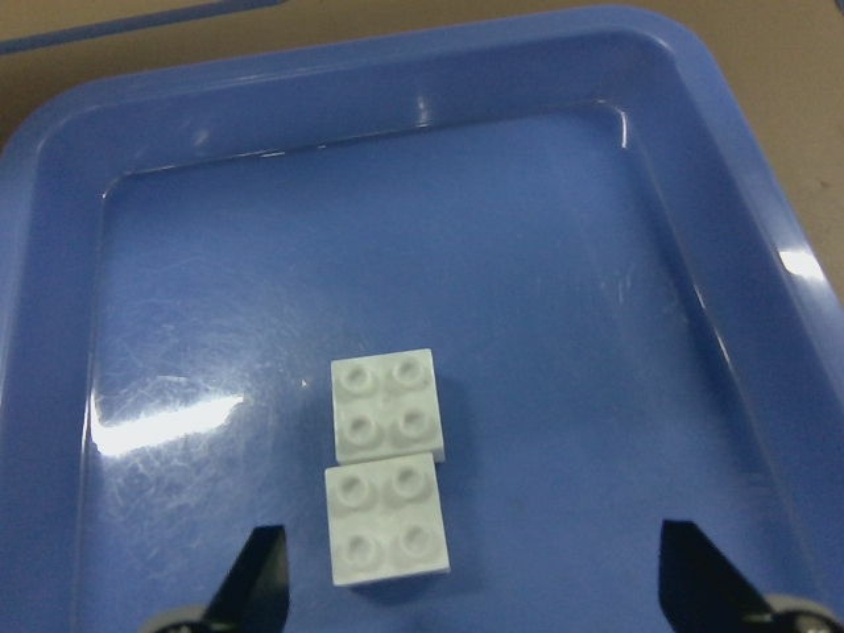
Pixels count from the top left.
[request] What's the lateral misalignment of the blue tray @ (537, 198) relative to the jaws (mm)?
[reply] 32 mm to the right
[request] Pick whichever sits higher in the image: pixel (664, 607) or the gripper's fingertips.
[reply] the gripper's fingertips
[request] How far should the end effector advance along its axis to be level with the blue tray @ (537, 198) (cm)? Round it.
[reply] 9 cm
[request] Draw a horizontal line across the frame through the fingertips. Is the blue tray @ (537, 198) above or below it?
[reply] above
